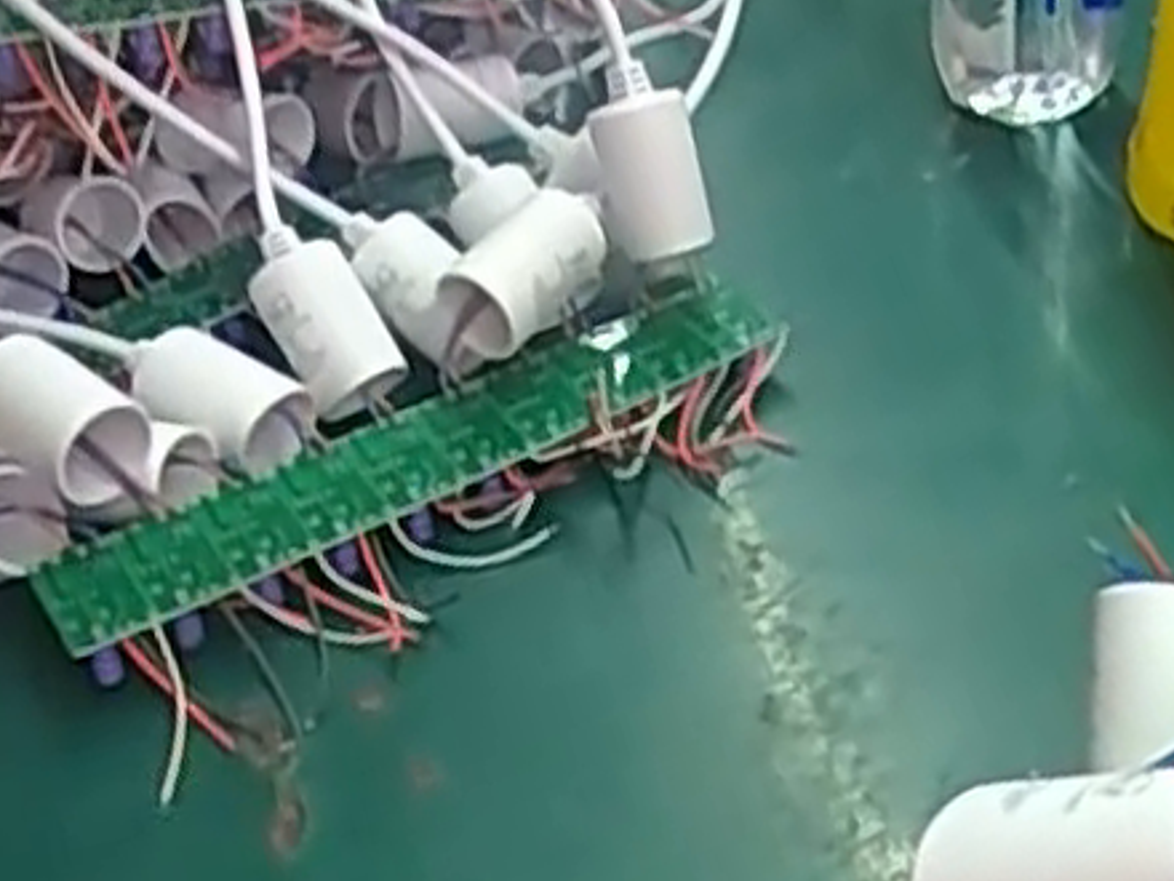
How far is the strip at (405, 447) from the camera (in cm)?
48.0
